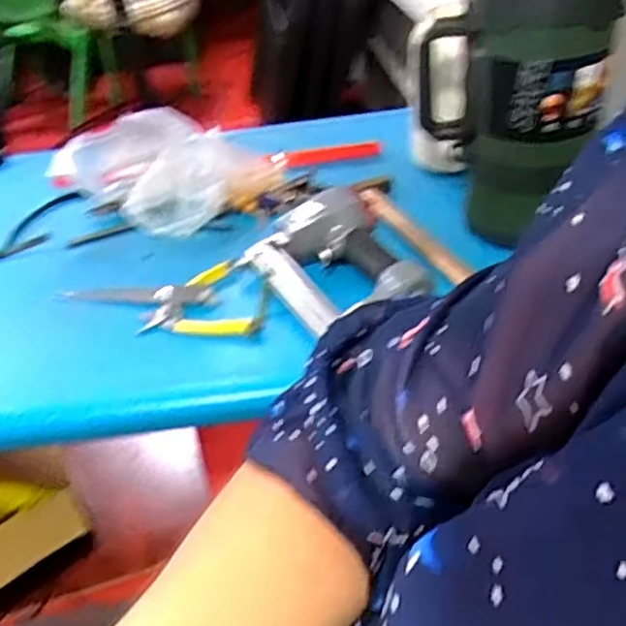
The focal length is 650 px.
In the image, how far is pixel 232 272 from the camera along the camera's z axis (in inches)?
29.52

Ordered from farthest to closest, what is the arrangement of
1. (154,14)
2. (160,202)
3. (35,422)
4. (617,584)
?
(154,14), (160,202), (35,422), (617,584)

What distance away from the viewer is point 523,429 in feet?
0.71

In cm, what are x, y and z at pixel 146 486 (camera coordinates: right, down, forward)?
(-28.7, 30.1, 111.6)

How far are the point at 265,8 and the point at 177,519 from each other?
201.7cm

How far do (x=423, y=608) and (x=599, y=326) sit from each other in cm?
11.4

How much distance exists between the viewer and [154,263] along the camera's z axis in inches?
31.92

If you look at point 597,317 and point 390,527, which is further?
point 390,527

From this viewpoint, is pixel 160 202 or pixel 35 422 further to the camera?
pixel 160 202

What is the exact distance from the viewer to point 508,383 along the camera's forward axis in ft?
0.73

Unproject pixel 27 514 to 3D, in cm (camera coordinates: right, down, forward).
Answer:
(-43.5, 30.6, 98.3)

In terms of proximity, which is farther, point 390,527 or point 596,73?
point 596,73

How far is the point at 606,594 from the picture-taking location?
6.94 inches

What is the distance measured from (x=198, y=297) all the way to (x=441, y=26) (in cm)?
38.4

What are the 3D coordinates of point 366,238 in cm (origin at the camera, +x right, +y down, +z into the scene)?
(6.1, -8.5, 73.6)

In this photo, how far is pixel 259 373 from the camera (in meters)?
0.64

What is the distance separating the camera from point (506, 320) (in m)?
0.23

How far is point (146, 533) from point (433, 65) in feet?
2.88

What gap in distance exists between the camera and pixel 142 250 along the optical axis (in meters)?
0.83

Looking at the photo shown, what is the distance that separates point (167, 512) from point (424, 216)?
68.9cm

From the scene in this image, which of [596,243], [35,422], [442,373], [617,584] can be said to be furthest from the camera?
[35,422]

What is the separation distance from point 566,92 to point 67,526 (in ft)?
2.82

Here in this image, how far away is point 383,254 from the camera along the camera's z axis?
0.72 meters
